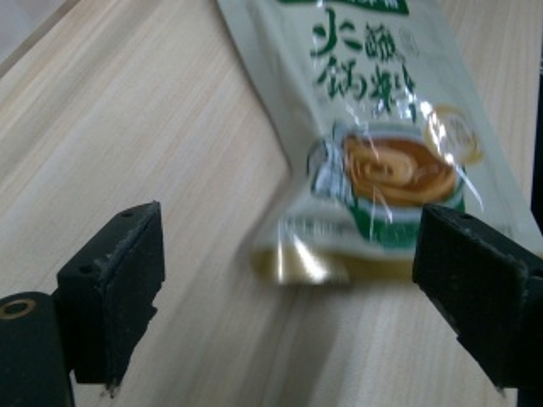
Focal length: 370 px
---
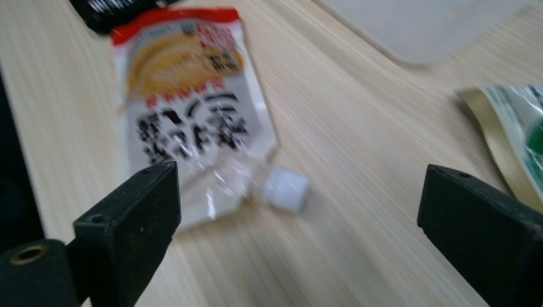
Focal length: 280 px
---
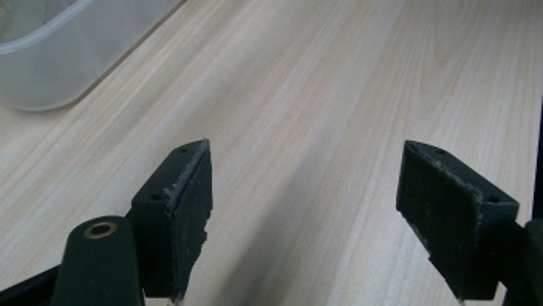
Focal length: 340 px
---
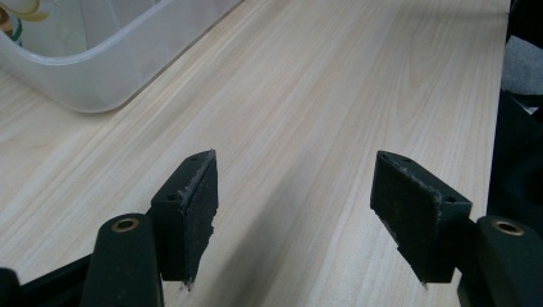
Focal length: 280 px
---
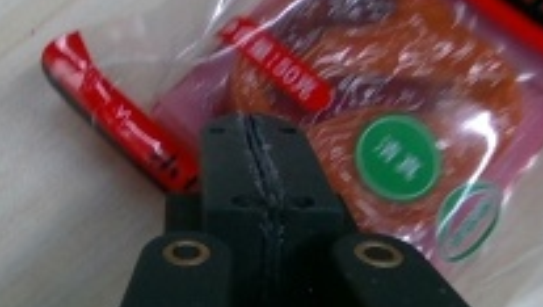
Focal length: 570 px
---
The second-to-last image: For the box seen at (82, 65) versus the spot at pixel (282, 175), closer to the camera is the box seen at (82, 65).
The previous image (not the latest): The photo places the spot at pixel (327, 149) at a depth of 17.8 cm.
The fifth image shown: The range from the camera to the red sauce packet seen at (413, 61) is 11.4 cm.
